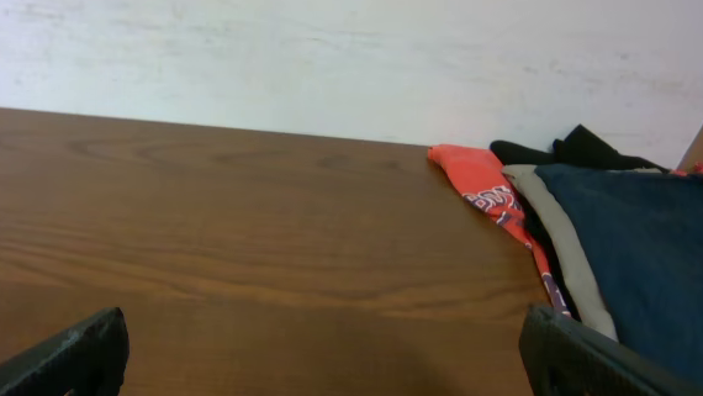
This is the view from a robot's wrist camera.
Are my fingertips within 7.6 inches of the navy garment at (643, 216)? Return a boolean.

false

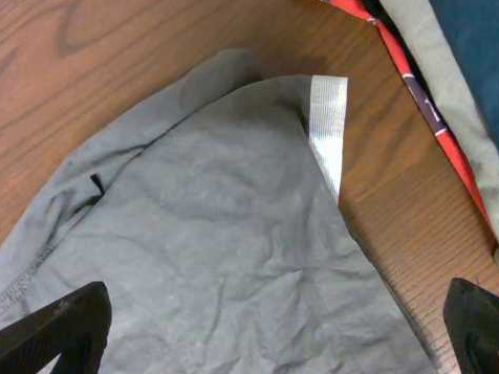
Are my fingertips within 4 inches of the grey-beige garment at (207, 231)? Return a boolean.

false

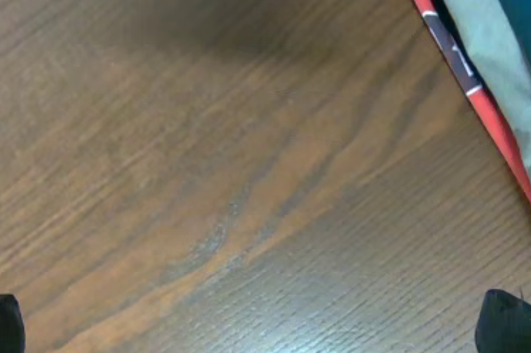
Are my fingertips within 5 inches of the grey-beige garment at (493, 54)? Return a boolean.

false

